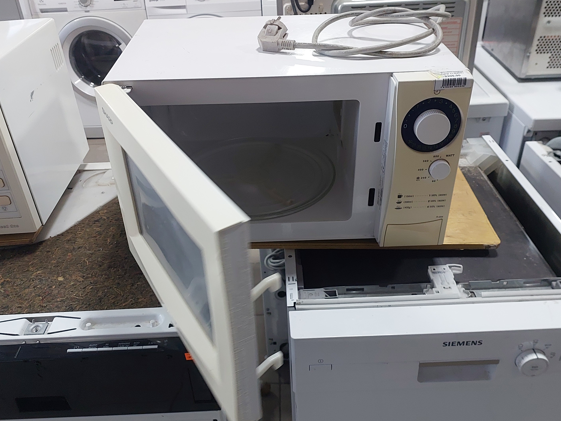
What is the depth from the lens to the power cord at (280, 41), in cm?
76.4
